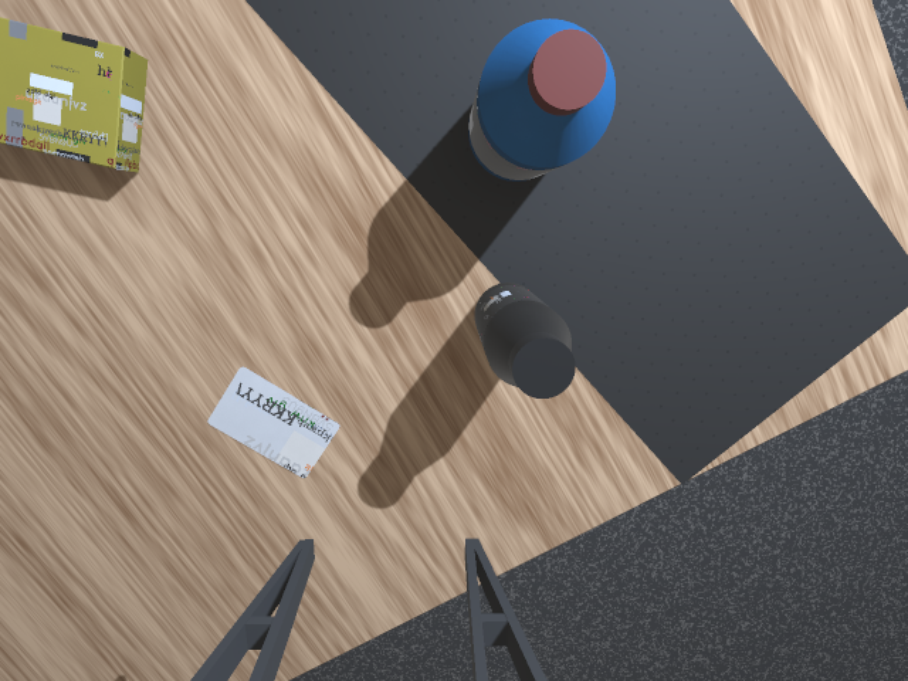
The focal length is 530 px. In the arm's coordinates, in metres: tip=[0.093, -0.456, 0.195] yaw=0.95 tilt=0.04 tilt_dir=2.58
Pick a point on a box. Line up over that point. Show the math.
Box: at (71, 95)
Going straight down, the gripper lands at: (421, 342)
Error right in the picture ≈ -0.211 m
Error up in the picture ≈ 0.160 m
Picture right, in the arm's axes = (cos(yaw), sin(yaw)) = (cos(0.95), sin(0.95)) = (0.582, 0.813)
Picture up, in the arm's axes = (-sin(yaw), cos(yaw)) = (-0.813, 0.582)
Move = error right · picture right + error up · picture up = -0.211 · (0.582, 0.813) + 0.160 · (-0.813, 0.582) = (-0.253, -0.078) m
Target = tip + move = (0.093, -0.456) + (-0.253, -0.078) = (-0.160, -0.534) m
Length of the move = √((-0.253)² + (-0.078)²) = 0.265 m
Lined up already (within 0.02 m)? 0.265 ≥ 0.02, so no
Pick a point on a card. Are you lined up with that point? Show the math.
Card: at (273, 423)
Going straight down, the gripper lands at: (421, 342)
Error right in the picture ≈ -0.113 m
Error up in the picture ≈ -0.064 m
Picture right, in the arm's axes = (cos(yaw), sin(yaw)) = (cos(0.95), sin(0.95)) = (0.582, 0.813)
Picture up, in the arm's axes = (-sin(yaw), cos(yaw)) = (-0.813, 0.582)
Move = error right · picture right + error up · picture up = -0.113 · (0.582, 0.813) + (-0.064) · (-0.813, 0.582) = (-0.014, -0.129) m
Target = tip + move = (0.093, -0.456) + (-0.014, -0.129) = (0.079, -0.585) m
Length of the move = √((-0.014)² + (-0.129)²) = 0.130 m
Lined up (within 0.02 m)? 0.130 ≥ 0.02, so no
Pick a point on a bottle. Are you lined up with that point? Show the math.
Bottle: at (525, 341)
Going straight down, the gripper lands at: (421, 342)
Error right in the picture ≈ 0.055 m
Error up in the picture ≈ 0.033 m
Picture right, in the arm's axes = (cos(yaw), sin(yaw)) = (cos(0.95), sin(0.95)) = (0.582, 0.813)
Picture up, in the arm's axes = (-sin(yaw), cos(yaw)) = (-0.813, 0.582)
Move = error right · picture right + error up · picture up = 0.055 · (0.582, 0.813) + 0.033 · (-0.813, 0.582) = (0.005, 0.064) m
Target = tip + move = (0.093, -0.456) + (0.005, 0.064) = (0.098, -0.392) m
Length of the move = √(0.005² + 0.064²) = 0.064 m
Lined up (within 0.02 m)? 0.064 ≥ 0.02, so no
